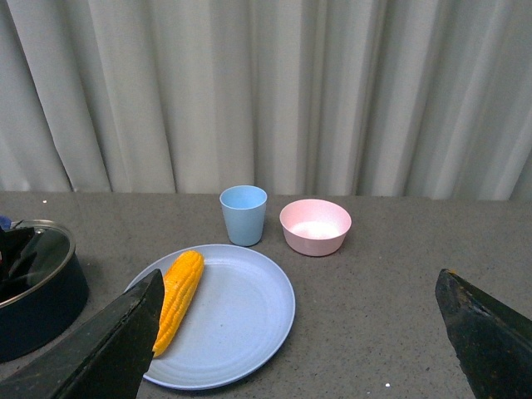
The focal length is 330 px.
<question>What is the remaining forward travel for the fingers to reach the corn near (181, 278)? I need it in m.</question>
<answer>0.247 metres from the fingertips.</answer>
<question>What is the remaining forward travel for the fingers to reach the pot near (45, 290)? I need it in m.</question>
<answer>0.196 metres from the fingertips.</answer>
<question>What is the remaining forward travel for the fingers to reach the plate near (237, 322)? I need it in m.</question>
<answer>0.213 metres from the fingertips.</answer>
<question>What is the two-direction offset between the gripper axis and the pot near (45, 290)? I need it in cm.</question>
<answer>Aligning the claw with the pot near (45, 290) in the tool frame takes 26.0 centimetres left and 20.3 centimetres down.</answer>
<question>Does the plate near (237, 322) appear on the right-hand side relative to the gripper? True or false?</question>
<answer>False</answer>
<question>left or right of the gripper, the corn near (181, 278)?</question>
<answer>I'd say left.</answer>
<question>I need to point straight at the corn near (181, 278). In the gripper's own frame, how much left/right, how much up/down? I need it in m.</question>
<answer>It's 0.119 metres left and 0.229 metres down in the gripper's frame.</answer>
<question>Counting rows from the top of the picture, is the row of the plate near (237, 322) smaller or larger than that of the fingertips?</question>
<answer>The row number is larger for the plate near (237, 322).</answer>
